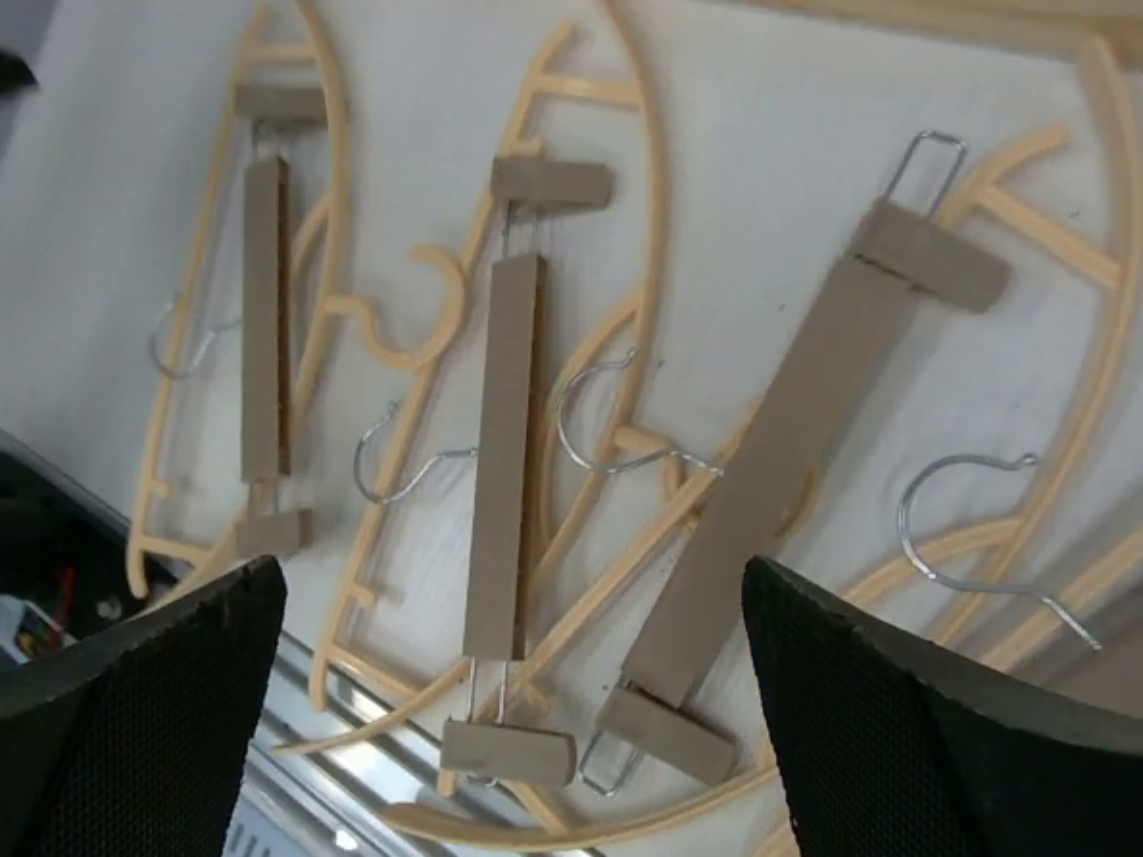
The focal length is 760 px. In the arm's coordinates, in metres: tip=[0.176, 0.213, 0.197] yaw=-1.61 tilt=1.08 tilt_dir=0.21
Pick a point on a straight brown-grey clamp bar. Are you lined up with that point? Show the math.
Straight brown-grey clamp bar: at (552, 187)
Going straight down, the gripper lands at: (689, 578)
Error right in the image ≈ -0.062 m
Error up in the image ≈ 0.187 m
Image right, in the arm's axes = (cos(yaw), sin(yaw)) = (cos(-1.61), sin(-1.61)) = (-0.039, -0.999)
Image up, in the arm's axes = (-sin(yaw), cos(yaw)) = (0.999, -0.039)
Move = error right × image right + error up × image up = -0.062 × (-0.039, -0.999) + 0.187 × (0.999, -0.039) = (0.189, 0.055) m
New position = tip + move = (0.176, 0.213) + (0.189, 0.055) = (0.365, 0.268) m
Length of the move = √(0.189² + 0.055²) = 0.197 m
Lined up (within 0.02 m)? 0.197 ≥ 0.02, so no
